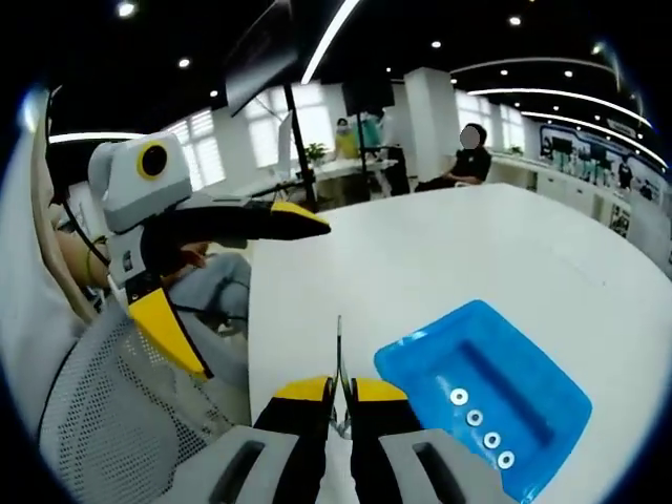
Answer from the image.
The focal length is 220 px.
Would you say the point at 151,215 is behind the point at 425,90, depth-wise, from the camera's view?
No.
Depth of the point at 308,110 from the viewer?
332.5 cm.
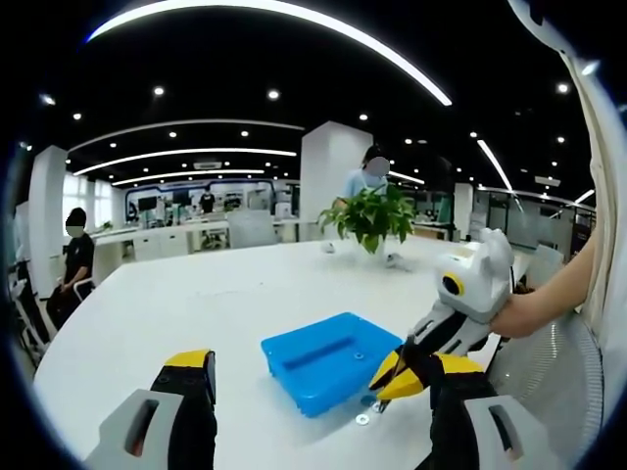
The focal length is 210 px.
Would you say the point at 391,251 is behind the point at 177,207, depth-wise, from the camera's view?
No.
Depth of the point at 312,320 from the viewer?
42.0 cm.
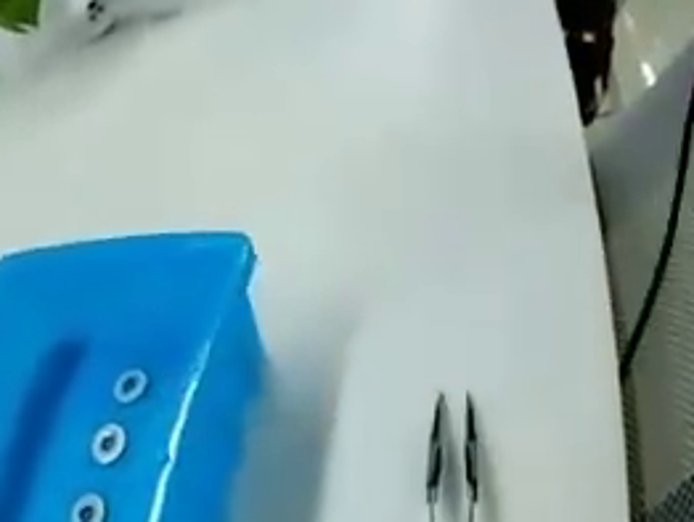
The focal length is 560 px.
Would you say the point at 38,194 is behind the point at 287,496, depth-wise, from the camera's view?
Yes.
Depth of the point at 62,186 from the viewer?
34.2 cm.
